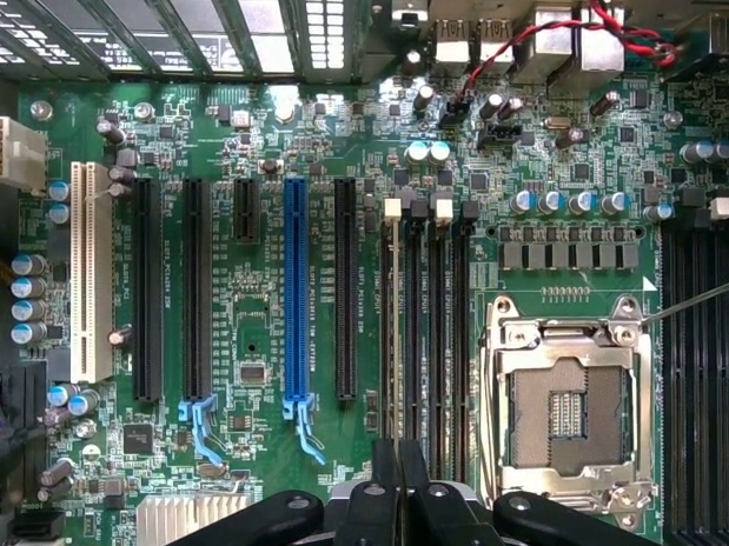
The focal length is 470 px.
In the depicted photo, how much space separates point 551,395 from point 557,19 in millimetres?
151

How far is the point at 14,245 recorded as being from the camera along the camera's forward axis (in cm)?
18.8

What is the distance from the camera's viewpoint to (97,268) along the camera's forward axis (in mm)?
181

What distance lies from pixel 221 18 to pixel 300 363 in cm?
12.8

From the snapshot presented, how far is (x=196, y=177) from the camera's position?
0.636 feet

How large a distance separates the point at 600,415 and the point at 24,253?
0.254 metres

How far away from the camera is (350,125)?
200 mm

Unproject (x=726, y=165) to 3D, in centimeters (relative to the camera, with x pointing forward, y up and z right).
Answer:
(20.8, 4.8, 16.3)

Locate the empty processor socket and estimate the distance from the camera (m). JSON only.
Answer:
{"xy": [570, 408], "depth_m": 0.199}

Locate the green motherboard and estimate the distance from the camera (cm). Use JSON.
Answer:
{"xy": [257, 321], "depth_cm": 19.5}

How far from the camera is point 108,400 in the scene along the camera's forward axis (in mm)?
190

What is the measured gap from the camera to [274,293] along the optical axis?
196 millimetres

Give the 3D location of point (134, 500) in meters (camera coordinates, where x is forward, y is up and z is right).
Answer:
(0.190, -0.096, -0.096)

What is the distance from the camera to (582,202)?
19.7 centimetres

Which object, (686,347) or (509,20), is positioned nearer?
(509,20)

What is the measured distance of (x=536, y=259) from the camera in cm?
19.7

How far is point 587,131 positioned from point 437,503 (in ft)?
0.576
